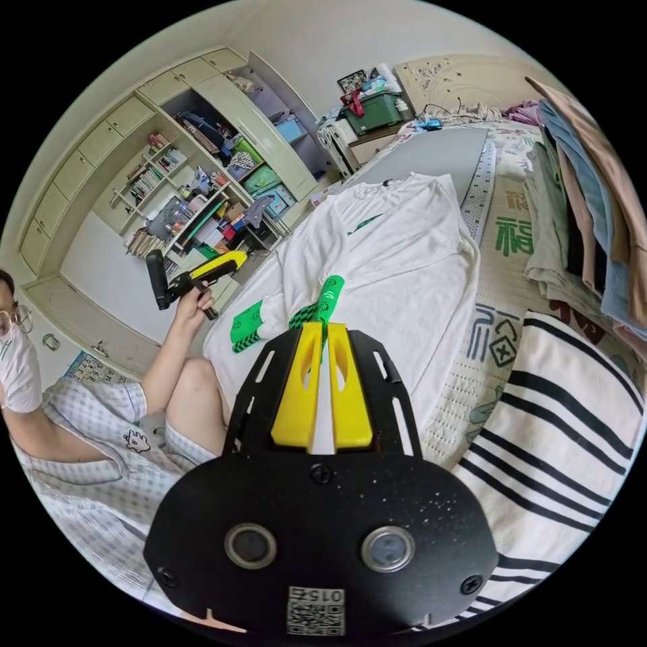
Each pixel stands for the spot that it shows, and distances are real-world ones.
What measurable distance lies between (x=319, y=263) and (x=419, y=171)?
48.7cm

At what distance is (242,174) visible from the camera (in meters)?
1.729

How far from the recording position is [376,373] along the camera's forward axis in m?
0.081

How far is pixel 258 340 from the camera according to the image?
403 mm

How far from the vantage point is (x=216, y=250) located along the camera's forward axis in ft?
6.884

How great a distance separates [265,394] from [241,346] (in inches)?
14.99

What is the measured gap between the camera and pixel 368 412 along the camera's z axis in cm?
6.6

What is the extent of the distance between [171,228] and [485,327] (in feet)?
8.679

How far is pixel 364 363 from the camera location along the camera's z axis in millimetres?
86

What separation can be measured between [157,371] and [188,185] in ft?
8.815

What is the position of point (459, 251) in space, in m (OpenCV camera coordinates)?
(0.224, -0.121, 0.248)

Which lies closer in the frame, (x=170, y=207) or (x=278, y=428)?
(x=278, y=428)

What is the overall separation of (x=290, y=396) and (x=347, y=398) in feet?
0.075

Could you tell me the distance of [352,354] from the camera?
93mm

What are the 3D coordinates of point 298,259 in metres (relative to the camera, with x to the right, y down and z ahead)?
(-0.061, -0.183, 0.504)

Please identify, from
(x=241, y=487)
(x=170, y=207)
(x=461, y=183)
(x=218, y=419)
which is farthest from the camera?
(x=170, y=207)

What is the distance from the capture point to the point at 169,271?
5.813 ft

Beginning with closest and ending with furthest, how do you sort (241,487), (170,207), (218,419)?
(241,487) → (218,419) → (170,207)

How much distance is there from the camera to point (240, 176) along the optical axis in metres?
1.727

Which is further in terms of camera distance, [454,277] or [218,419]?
[218,419]

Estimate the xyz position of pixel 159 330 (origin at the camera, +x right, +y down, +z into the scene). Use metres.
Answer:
(-2.330, 0.062, 2.157)

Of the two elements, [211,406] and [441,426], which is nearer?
[441,426]

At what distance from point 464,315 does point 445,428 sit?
145 mm
